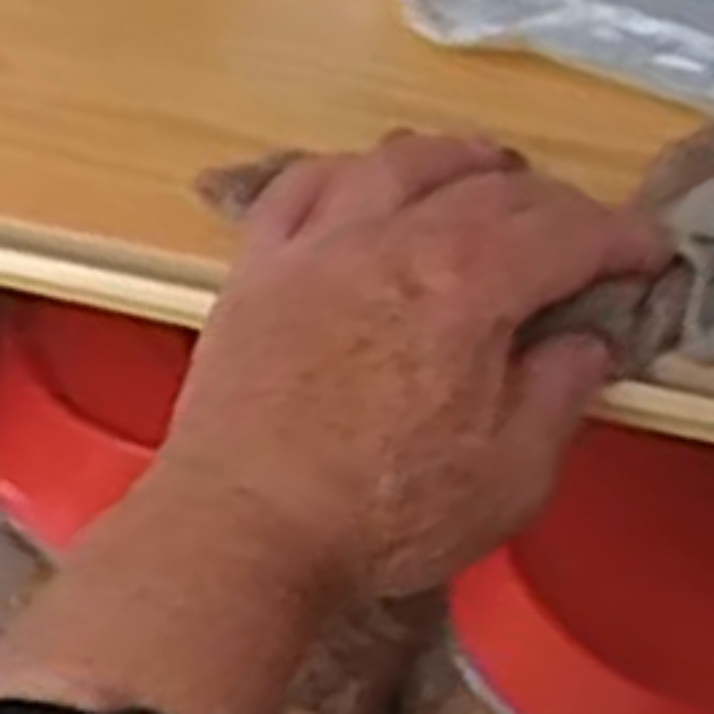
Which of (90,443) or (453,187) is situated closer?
(453,187)

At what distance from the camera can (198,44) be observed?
58.9 centimetres

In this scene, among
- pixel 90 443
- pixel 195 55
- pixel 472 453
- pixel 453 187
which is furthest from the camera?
pixel 90 443

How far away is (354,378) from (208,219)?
0.368ft

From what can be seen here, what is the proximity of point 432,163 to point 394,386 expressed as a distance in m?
0.09

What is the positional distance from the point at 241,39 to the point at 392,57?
5.0 centimetres

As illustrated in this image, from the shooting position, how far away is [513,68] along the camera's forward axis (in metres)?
0.58

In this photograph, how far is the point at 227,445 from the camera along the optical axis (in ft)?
1.39

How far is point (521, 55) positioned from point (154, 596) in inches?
10.17

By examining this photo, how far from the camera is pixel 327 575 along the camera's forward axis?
0.40m

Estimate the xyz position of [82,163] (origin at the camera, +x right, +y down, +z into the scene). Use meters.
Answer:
(-0.078, -0.055, 0.537)

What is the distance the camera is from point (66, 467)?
27.35 inches

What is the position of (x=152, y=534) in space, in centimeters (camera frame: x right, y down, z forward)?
(-4.4, 3.8, 40.2)

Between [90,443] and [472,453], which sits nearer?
[472,453]

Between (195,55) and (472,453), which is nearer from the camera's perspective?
(472,453)

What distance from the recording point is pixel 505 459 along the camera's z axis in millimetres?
434

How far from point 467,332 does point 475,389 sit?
13mm

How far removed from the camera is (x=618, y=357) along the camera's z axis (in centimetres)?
49.0

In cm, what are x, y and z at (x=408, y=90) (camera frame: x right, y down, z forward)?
(1.5, -8.1, 57.6)

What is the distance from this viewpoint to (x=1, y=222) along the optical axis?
0.51 m

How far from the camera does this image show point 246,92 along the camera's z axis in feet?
1.87

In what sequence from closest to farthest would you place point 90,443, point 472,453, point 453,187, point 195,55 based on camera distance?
point 472,453, point 453,187, point 195,55, point 90,443

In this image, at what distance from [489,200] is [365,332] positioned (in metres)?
0.07
